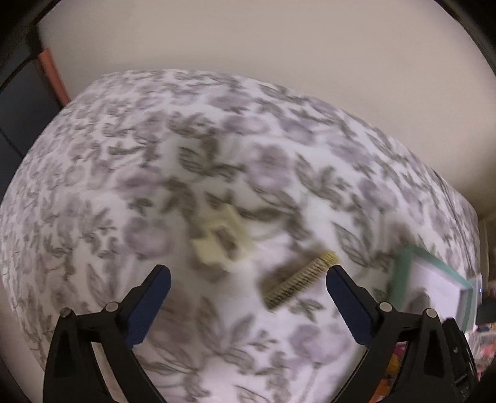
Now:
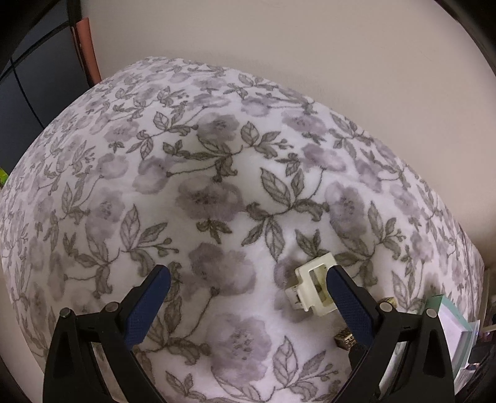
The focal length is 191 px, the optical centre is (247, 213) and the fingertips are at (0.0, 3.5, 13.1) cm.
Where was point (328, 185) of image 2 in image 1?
[243, 147]
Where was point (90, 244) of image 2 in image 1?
[60, 238]
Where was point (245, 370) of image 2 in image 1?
[172, 333]
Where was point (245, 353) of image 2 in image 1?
[168, 314]
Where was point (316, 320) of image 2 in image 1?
[232, 278]
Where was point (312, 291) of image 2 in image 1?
[216, 247]
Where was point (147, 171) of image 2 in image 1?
[96, 172]
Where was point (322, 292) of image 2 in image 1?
[235, 249]
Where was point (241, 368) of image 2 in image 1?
[169, 330]
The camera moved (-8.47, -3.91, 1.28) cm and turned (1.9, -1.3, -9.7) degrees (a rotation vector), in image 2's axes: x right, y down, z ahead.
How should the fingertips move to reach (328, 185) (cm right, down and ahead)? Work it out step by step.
Same point in image 1: (243, 147)
Lens distortion: too large to triangulate
Depth by eye ≈ 22.0 cm
Right of the camera ≈ 10.0 cm
Down from the camera ≈ -3.4 cm
Offset = (right, down, depth) − fingertips = (10.0, -3.4, 22.0) − (0.0, 3.5, 13.1) = (10.0, -6.9, 8.9) cm
Would the fingertips close on that exact spot? no
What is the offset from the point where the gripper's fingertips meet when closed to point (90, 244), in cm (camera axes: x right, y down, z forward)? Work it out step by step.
Same point in image 1: (60, 238)
Lens distortion: too large to triangulate
Depth by eye ≈ 16.4 cm
Right of the camera ≈ -18.2 cm
Down from the camera ≈ 3.6 cm
Offset = (right, down, depth) − fingertips = (-18.2, 3.6, 16.4) − (0.0, 3.5, 13.1) = (-18.2, 0.1, 3.3) cm
Would the fingertips close on that exact spot? no
